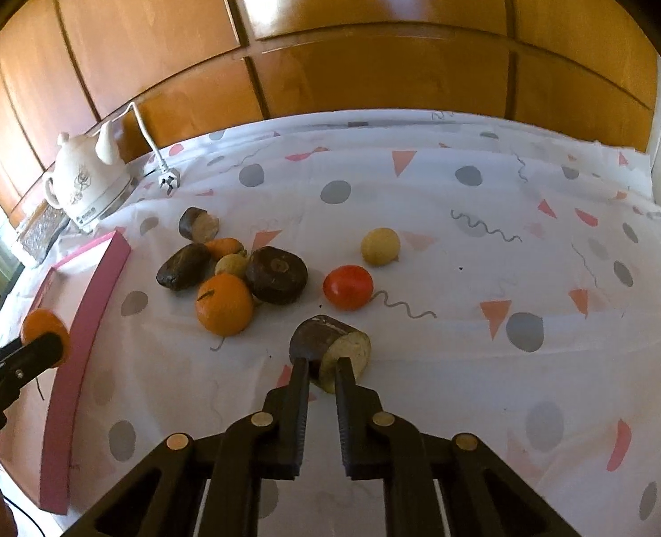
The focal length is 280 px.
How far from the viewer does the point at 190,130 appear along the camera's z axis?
1.341 feet

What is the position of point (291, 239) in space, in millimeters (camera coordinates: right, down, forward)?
(-32, -25, 227)

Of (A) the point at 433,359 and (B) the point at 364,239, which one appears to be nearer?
(A) the point at 433,359

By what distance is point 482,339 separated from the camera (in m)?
0.145

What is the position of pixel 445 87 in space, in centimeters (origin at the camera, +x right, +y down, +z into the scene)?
(16.8, -26.9, 31.3)

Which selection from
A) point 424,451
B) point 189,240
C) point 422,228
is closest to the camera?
point 424,451

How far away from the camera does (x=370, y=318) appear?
0.167m

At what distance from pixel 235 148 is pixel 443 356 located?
1.305ft

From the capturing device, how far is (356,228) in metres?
0.223

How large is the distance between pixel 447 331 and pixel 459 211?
0.396 feet

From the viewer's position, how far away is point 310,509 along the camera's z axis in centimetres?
9.4

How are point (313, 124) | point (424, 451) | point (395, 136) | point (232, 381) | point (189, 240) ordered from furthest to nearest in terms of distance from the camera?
1. point (313, 124)
2. point (395, 136)
3. point (189, 240)
4. point (232, 381)
5. point (424, 451)

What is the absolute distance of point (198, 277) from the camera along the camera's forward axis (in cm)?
19.5

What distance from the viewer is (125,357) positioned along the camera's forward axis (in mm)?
163

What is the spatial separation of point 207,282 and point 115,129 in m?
0.533

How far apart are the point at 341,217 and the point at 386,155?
0.283 feet

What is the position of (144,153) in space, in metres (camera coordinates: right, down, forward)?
(-0.379, -0.248, 0.438)

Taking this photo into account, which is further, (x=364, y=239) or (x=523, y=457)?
(x=364, y=239)

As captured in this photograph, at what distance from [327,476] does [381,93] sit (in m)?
0.438

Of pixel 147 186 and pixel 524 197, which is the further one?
pixel 147 186

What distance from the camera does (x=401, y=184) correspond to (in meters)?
0.254

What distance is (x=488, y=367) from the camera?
5.21 inches
